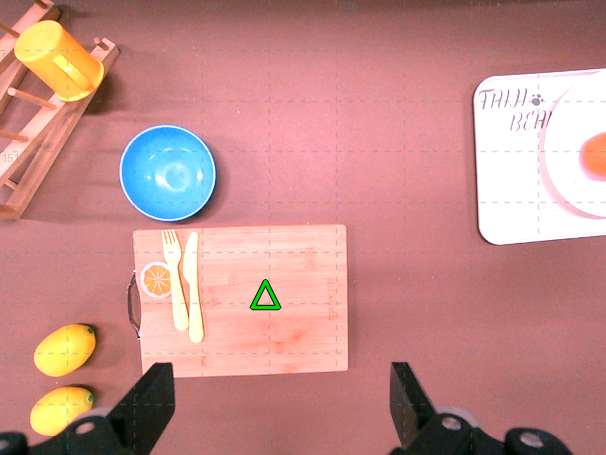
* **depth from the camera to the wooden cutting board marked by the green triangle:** 576 mm
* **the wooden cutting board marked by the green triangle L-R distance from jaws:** left by 54 mm
